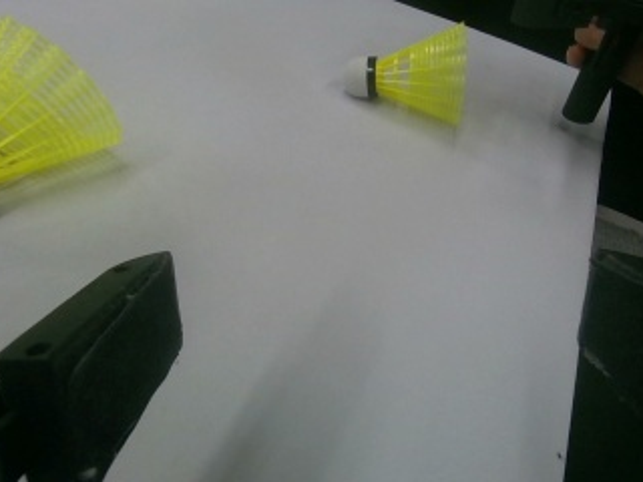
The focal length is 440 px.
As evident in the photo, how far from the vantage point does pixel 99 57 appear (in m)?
0.282

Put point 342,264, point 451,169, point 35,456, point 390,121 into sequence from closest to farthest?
point 35,456 → point 342,264 → point 451,169 → point 390,121

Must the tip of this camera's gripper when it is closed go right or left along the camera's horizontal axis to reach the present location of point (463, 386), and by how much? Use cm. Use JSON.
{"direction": "right", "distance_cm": 4.1}

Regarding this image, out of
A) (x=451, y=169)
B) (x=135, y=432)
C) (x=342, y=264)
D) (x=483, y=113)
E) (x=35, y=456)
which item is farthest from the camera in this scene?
(x=483, y=113)

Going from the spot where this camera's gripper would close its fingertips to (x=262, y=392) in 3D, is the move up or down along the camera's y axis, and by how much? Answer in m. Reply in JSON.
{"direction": "down", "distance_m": 0.044}

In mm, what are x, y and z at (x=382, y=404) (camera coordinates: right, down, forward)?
(22, 59, 155)

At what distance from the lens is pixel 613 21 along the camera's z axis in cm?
22.7

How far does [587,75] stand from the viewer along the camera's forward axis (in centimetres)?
29.4

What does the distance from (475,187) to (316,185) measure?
0.098 meters

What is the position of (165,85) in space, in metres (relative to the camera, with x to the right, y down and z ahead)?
(-0.096, -0.097, 0.273)

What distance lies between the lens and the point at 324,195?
22.7 cm

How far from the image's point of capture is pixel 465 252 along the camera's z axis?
21.8cm

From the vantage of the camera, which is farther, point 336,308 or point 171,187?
point 171,187

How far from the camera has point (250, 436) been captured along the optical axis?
0.140 m

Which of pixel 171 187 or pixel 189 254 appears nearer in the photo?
pixel 189 254

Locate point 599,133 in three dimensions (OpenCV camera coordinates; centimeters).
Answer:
(22.7, -8.8, 34.5)

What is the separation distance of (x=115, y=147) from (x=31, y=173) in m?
0.040

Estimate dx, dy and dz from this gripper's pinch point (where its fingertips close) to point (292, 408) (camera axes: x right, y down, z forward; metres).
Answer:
(-0.023, 0.049, 0.035)

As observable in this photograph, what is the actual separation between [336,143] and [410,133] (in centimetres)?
5.7

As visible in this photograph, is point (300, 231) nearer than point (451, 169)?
Yes

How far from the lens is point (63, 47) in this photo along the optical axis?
0.282 meters

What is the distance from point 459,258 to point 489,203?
2.15 inches

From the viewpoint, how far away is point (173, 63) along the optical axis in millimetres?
294

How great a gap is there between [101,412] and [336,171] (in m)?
0.194

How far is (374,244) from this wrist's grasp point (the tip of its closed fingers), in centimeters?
9.8

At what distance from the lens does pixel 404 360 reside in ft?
0.555
